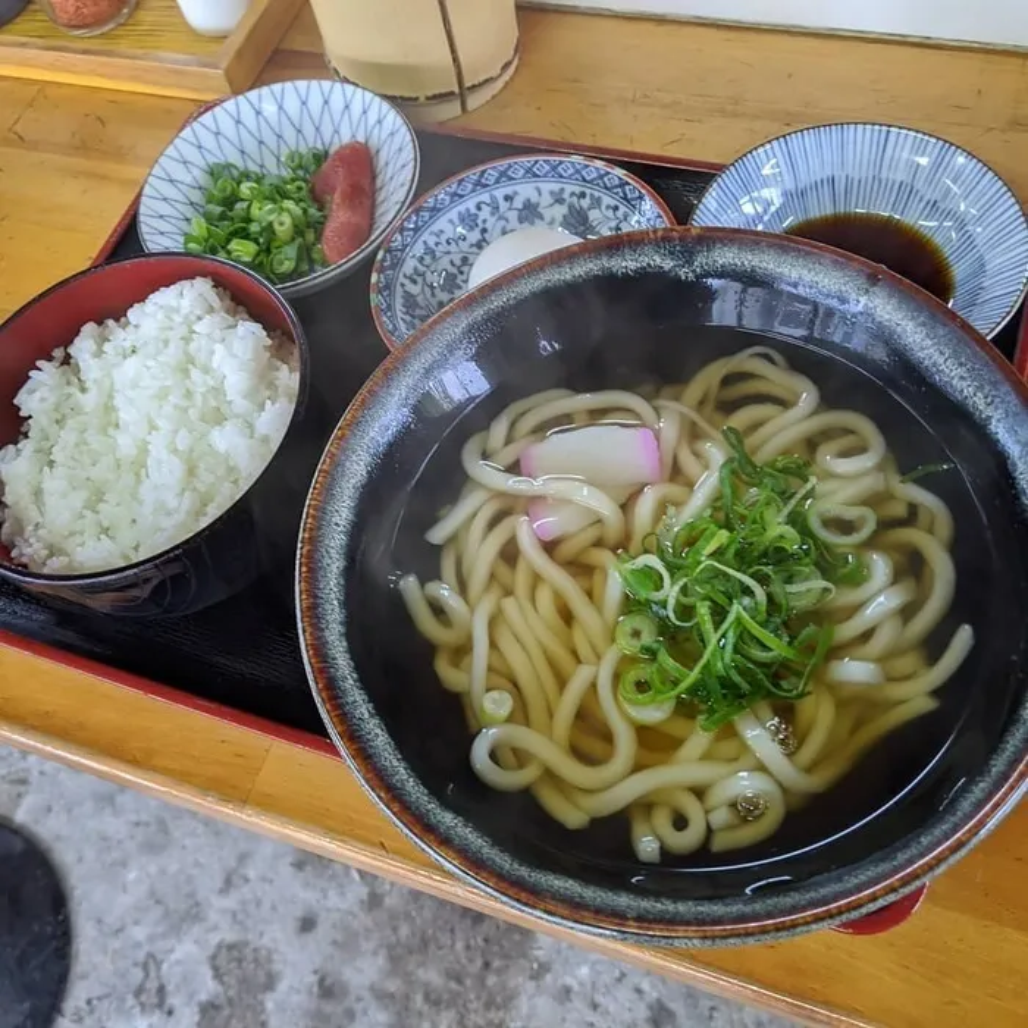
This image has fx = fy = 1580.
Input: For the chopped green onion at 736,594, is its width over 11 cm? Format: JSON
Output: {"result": false}
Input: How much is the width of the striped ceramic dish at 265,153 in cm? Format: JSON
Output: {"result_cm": 10.3}
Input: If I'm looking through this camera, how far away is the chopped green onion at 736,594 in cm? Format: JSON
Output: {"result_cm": 42.6}
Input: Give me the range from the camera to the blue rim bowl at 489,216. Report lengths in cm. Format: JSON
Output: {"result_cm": 56.3}
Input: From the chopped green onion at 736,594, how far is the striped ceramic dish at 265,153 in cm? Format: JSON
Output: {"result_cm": 28.3}
